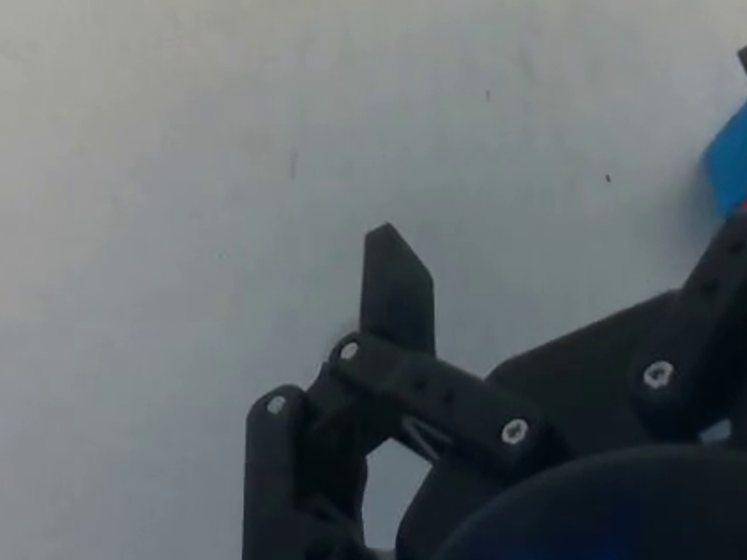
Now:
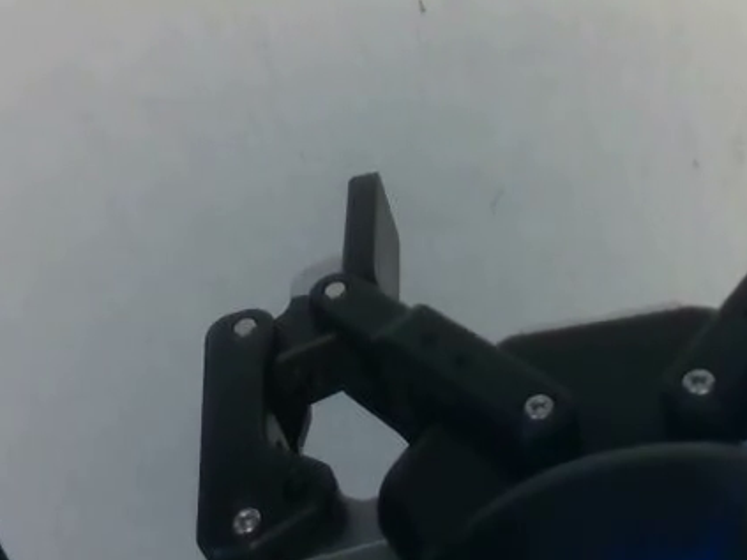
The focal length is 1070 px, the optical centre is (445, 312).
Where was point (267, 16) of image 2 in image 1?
[2, 11]
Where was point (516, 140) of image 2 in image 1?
[294, 98]
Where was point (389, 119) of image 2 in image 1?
[158, 97]
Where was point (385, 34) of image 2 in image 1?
[126, 8]
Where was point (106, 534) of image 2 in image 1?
[22, 551]
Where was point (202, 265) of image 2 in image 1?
[23, 277]
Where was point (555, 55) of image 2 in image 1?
[306, 1]
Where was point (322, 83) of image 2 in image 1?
[79, 71]
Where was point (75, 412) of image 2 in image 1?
out of view
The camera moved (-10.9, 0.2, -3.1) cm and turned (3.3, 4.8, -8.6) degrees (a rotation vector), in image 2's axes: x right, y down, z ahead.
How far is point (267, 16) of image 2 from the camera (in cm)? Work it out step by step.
Same point in image 1: (2, 11)
Lens distortion: small
Corrected for the turn = (2, 11) rotated by (-3.3, -4.8, 8.6) degrees = (-51, -4)
Parallax in x = -51 - 267 = -318 px
Pixels from centre = -51 - 445 = -496 px
Depth = (focal length × move right - pixels from centre × move ahead) / parallax = (1070 × (-10.9) - (-496) × (-3.1)) / (-318) = (-11663 - 1537.6) / (-318) = -13200.6 / (-318) = 41.5 cm
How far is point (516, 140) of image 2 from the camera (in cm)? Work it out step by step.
Same point in image 1: (294, 98)
Lens distortion: small
Corrected for the turn = (294, 98) rotated by (-3.3, -4.8, 8.6) degrees = (233, 132)
Parallax in x = 233 - 516 = -283 px
Pixels from centre = 233 - 445 = -212 px
Depth = (focal length × move right - pixels from centre × move ahead) / parallax = (1070 × (-10.9) - (-212) × (-3.1)) / (-283) = (-11663 - 657.2) / (-283) = -12320.2 / (-283) = 43.5 cm
